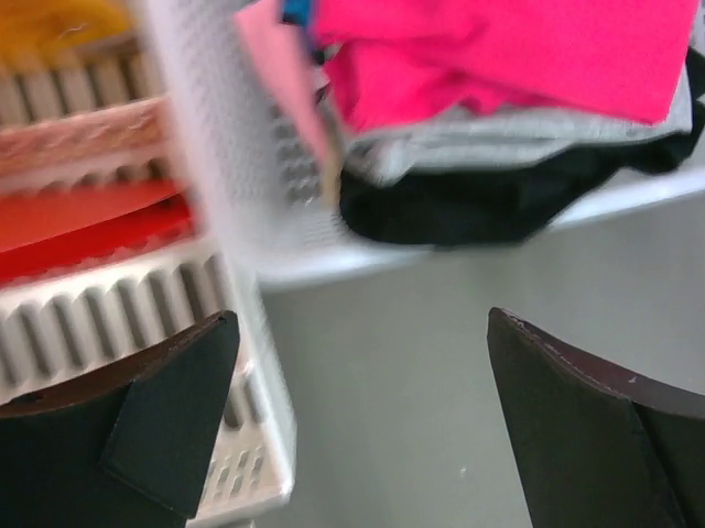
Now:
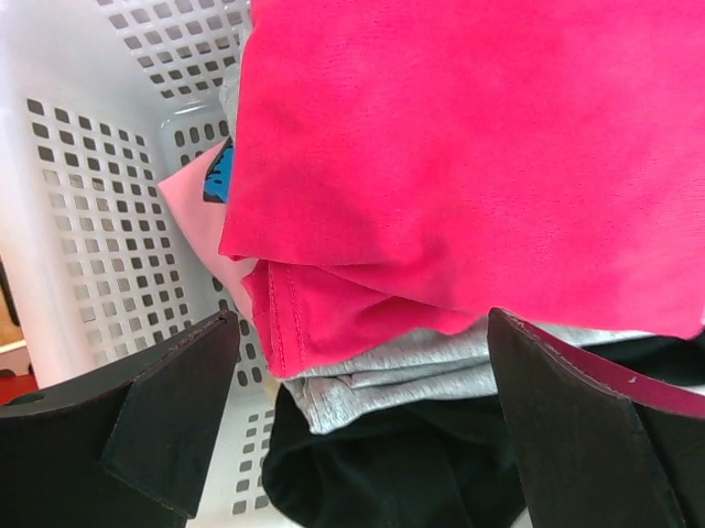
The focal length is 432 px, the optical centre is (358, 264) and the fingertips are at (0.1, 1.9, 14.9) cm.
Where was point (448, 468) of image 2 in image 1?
[479, 210]
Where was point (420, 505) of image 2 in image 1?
[459, 227]
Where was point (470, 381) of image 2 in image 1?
[503, 149]
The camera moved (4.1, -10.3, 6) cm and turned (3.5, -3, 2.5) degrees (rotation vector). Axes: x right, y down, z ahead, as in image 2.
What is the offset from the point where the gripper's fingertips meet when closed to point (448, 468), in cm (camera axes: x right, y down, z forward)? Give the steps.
In image 1: (479, 210)
Lens distortion: small
Corrected for the turn = (479, 210) rotated by (-3.5, 3, -2.5) degrees = (501, 230)
Disparity in y = 230 - 468 = -238 px
Pixels from centre = 230 - 264 = -34 px
Depth = (focal length × move down - pixels from centre × move ahead) / disparity = (432 × (-10.3) - (-34) × 6) / (-238) = (-4449.6 - (-204)) / (-238) = -4245.6 / (-238) = 17.8 cm
Right of the camera = (x - centre x) × depth / focal length = (448 - 358) × 17.8 / 432 = 3.7 cm
Down from the camera = (y - centre y) × depth / focal length = (468 - 264) × 17.8 / 432 = 8.4 cm
From the fingertips = (right, down, depth) - fingertips = (3.7, 8.4, 17.8) - (0.1, 1.9, 14.9) = (3.6, 6.5, 2.9) cm
Would closing now pinch that exact spot? no
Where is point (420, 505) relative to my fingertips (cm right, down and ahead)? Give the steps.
In image 1: (459, 227)
Lens distortion: small
Corrected for the turn = (459, 227) rotated by (-3.5, 3, -2.5) degrees = (482, 248)
Disparity in y = 248 - 505 = -257 px
Pixels from centre = 248 - 264 = -16 px
Depth = (focal length × move down - pixels from centre × move ahead) / disparity = (432 × (-10.3) - (-16) × 6) / (-257) = (-4449.6 - (-96)) / (-257) = -4353.6 / (-257) = 16.9 cm
Right of the camera = (x - centre x) × depth / focal length = (420 - 358) × 16.9 / 432 = 2.4 cm
Down from the camera = (y - centre y) × depth / focal length = (505 - 264) × 16.9 / 432 = 9.4 cm
From the fingertips = (right, down, depth) - fingertips = (2.4, 9.4, 16.9) - (0.1, 1.9, 14.9) = (2.3, 7.5, 2.0) cm
Would closing now pinch that exact spot? no
